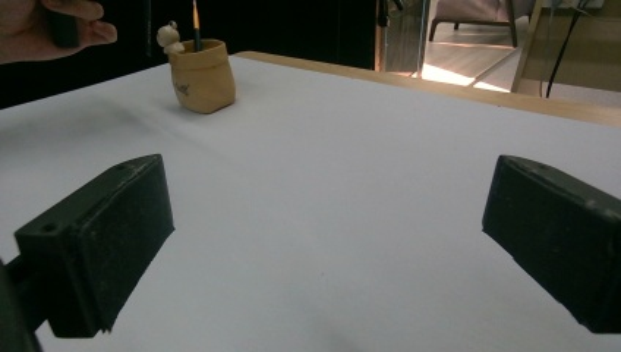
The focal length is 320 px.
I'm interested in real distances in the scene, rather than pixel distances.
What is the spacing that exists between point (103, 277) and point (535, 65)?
5.136 feet

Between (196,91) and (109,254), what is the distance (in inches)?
14.32

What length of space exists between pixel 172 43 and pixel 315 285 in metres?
0.350

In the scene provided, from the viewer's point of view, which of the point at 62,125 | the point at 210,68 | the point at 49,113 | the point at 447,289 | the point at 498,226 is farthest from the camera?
the point at 49,113

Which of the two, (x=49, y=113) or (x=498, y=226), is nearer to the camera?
(x=498, y=226)

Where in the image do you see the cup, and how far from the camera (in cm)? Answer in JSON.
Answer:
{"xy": [204, 77], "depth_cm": 38.4}

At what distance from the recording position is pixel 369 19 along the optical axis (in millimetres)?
1472

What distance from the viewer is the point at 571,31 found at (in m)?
1.126

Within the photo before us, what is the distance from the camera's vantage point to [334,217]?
0.742 ft

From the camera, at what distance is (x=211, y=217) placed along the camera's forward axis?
0.241m

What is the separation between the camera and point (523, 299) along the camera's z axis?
15.9 cm

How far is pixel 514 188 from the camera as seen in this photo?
0.076m

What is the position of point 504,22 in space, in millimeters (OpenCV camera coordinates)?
(1654, -1298, 2683)

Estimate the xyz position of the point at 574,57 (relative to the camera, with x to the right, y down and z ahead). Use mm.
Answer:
(967, -429, 1153)

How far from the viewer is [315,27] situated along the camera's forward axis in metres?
1.502

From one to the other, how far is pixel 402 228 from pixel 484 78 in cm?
245.0

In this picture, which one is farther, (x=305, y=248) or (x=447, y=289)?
(x=305, y=248)

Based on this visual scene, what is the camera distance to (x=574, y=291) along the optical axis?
2.40 inches
